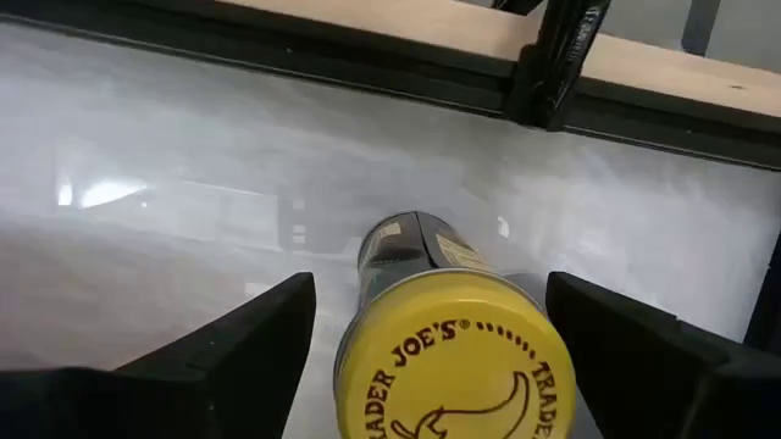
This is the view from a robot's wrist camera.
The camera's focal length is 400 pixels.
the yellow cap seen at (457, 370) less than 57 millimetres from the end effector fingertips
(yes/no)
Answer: Yes.
